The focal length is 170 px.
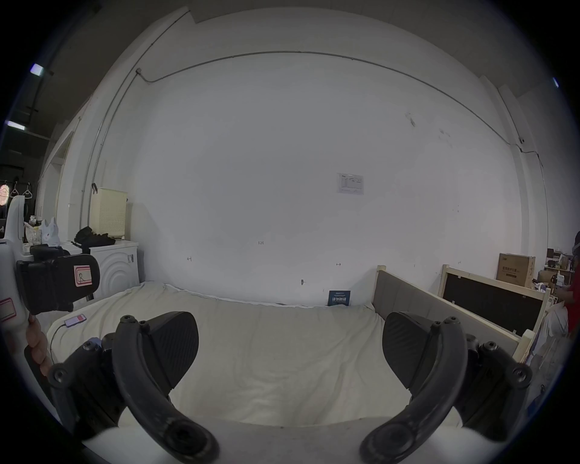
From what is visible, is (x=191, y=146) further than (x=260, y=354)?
Yes

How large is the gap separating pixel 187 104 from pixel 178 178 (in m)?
0.876

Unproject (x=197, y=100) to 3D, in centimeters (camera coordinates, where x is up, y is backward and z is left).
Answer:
(139.2, -128.6, 97.2)

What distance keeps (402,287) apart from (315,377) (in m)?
0.686

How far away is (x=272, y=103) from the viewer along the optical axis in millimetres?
1274

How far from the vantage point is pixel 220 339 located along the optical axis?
0.703m

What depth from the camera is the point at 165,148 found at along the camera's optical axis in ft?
4.296

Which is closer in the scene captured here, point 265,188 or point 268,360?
point 268,360

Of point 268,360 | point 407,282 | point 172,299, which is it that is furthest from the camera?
point 172,299

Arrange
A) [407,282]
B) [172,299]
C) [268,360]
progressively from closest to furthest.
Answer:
[268,360] → [407,282] → [172,299]

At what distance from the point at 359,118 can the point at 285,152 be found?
78.0cm

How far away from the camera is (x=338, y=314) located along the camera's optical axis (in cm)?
109.0

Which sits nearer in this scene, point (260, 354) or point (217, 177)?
point (260, 354)

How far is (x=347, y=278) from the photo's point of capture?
128.8 cm

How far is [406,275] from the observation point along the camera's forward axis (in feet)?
4.206

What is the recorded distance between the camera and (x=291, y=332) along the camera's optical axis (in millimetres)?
849

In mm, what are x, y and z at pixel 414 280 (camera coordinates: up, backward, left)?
(-442, -1281, -1144)

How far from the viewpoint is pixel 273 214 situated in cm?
129.4

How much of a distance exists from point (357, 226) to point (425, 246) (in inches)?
29.59

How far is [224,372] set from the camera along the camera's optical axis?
48.8 cm

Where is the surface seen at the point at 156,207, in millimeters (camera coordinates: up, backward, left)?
(239, -1324, 1284)

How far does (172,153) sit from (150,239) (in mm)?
865

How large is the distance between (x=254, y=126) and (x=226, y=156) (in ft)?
1.186
